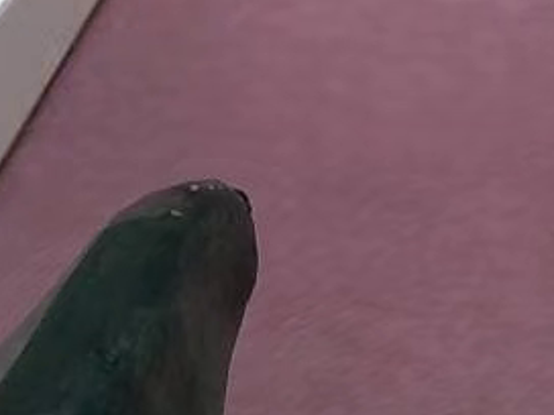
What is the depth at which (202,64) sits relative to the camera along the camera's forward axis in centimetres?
28.7

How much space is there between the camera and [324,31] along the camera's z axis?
12.19 inches

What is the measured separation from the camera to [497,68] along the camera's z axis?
0.294 metres

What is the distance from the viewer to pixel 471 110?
269 millimetres

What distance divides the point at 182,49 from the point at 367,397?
15.8 centimetres

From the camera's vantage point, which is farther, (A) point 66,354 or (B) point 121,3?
(B) point 121,3

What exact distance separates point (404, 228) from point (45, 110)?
11.7 cm

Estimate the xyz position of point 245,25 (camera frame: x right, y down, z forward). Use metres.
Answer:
(-0.012, -0.069, 0.311)

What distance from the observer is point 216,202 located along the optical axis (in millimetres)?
98

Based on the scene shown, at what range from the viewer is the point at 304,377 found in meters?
0.184

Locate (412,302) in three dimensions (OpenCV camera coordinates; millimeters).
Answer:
(33, 23, 202)

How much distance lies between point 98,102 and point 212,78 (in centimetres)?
3.8

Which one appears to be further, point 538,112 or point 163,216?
point 538,112

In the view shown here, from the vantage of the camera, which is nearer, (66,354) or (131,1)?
(66,354)

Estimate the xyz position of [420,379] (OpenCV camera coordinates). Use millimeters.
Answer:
(32, 38, 185)

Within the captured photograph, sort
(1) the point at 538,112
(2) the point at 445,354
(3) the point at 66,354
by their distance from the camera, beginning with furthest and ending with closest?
(1) the point at 538,112 > (2) the point at 445,354 > (3) the point at 66,354

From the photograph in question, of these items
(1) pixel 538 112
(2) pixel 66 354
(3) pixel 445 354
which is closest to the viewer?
(2) pixel 66 354

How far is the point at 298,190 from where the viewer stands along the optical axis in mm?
234

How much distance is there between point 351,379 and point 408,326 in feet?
0.069

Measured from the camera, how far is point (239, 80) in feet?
0.914

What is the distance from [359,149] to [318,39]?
0.235 feet

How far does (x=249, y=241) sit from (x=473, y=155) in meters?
0.157

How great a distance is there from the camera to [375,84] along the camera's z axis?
281 mm
